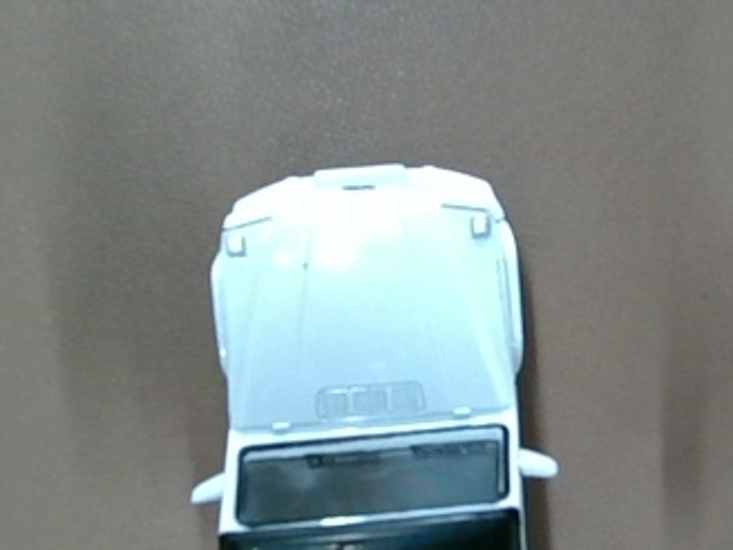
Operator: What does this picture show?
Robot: It shows the front part of a white toy jeep-style vehicle from above, resting on a plain brown surface.
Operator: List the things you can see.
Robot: A white toy vehicle and a brown surface.
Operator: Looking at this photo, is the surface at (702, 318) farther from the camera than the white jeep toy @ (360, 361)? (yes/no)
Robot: yes
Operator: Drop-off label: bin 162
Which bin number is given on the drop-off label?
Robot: The drop-off label gives bin 162.
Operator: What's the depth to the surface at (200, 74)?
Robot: 16.9 cm
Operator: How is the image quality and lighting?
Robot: The image is somewhat soft and grainy, with a bright overexposed glare near the front of the hood.
